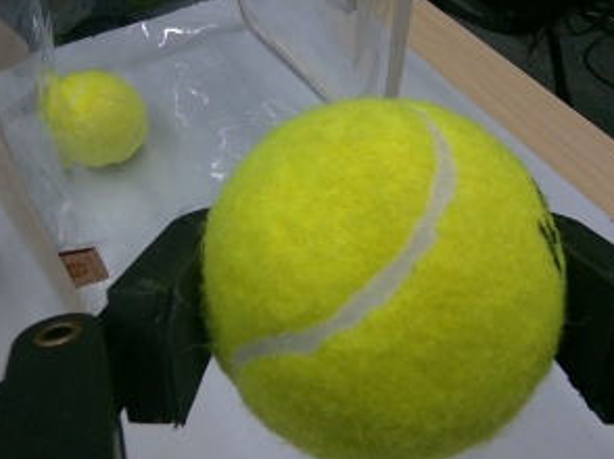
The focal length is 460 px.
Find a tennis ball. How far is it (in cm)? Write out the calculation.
Location: (92, 107)
Opposite edges: (85, 70), (103, 166)
Span in pixels = sqrt((103 - 85)^2 + (166 - 70)^2) = 98 px
Physical span: about 6.4 cm
Depth = focal length * physical span / span in pixels = 460 * 6.4 / 98 = 30.0 cm
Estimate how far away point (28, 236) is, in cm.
21.2
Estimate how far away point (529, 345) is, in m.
0.066
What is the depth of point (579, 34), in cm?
154.9
